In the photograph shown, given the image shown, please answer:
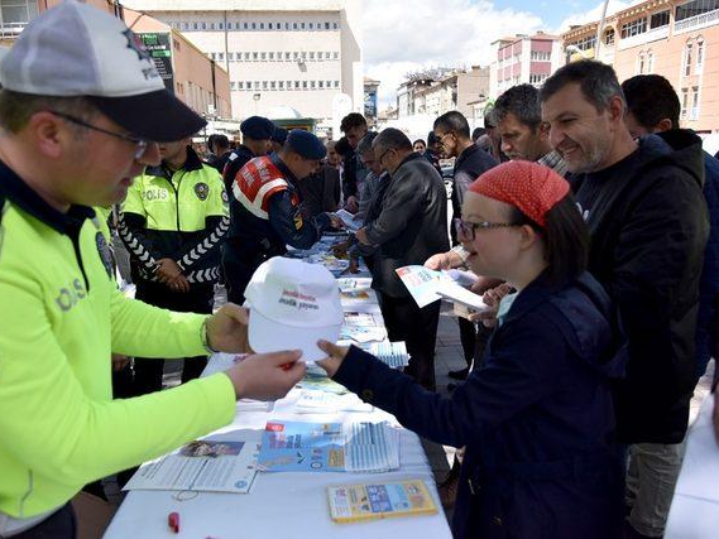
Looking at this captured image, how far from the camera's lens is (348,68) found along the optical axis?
62922 mm

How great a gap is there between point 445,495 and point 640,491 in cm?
86

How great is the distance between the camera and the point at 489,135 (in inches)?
223

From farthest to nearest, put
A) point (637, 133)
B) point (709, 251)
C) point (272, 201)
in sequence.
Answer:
point (272, 201) → point (637, 133) → point (709, 251)

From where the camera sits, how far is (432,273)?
2600 mm

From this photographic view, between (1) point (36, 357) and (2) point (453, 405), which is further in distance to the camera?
(2) point (453, 405)

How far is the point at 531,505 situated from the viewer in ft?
4.32

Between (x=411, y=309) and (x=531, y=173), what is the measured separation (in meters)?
2.27

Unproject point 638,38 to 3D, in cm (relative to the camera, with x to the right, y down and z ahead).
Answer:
(1852, -1535, 3701)

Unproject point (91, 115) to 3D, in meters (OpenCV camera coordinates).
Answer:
(-0.42, -0.24, 0.86)

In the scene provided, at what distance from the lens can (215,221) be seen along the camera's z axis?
3279mm

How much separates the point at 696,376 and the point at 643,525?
753 millimetres

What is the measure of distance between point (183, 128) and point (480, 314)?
4.46 feet

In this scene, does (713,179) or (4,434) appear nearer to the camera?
(4,434)

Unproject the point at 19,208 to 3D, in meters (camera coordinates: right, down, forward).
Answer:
(-0.54, -0.10, 0.87)

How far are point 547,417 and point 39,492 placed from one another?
1.06 meters

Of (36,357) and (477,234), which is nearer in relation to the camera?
(36,357)

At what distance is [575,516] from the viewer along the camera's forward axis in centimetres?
133

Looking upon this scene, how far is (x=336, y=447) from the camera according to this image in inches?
64.6

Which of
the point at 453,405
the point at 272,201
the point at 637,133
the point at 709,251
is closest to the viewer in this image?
the point at 453,405

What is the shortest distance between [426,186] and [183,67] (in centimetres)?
3823

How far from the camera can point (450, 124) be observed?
4006 mm

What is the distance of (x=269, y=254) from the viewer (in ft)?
12.2
